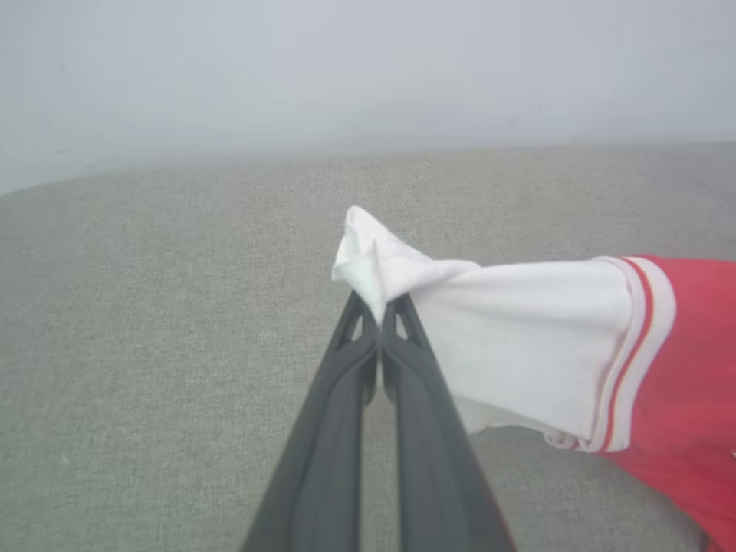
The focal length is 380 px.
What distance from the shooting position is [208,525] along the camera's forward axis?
19.2 cm

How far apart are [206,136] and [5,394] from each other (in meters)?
0.38

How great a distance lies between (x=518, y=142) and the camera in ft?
1.90

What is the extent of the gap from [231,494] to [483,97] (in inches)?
21.05

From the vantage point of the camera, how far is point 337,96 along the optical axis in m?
0.49

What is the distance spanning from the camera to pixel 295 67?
0.45m

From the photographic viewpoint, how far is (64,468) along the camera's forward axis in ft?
0.68

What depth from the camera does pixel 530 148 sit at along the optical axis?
0.41 m

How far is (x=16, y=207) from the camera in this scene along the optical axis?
0.35 metres

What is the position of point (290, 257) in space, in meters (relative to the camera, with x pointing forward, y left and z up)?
(0.296, 0.060, 0.015)

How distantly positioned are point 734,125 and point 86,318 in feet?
3.13

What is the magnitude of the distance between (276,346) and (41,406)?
141 millimetres

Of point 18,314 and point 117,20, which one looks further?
point 117,20

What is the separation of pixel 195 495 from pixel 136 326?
0.396 ft

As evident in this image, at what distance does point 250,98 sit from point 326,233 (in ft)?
0.91

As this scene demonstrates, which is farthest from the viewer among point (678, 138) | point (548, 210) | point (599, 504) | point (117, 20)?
point (678, 138)

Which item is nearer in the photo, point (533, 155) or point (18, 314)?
point (18, 314)

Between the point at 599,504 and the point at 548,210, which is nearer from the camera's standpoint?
the point at 599,504

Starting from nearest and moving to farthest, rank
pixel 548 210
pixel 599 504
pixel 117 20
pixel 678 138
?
pixel 599 504
pixel 548 210
pixel 117 20
pixel 678 138

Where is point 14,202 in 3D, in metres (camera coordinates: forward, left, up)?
(0.363, 0.341, 0.071)

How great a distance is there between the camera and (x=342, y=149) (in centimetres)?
54.9

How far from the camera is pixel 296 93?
0.48m

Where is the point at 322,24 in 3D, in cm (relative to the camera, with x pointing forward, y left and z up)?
(41.9, 5.3, 28.9)
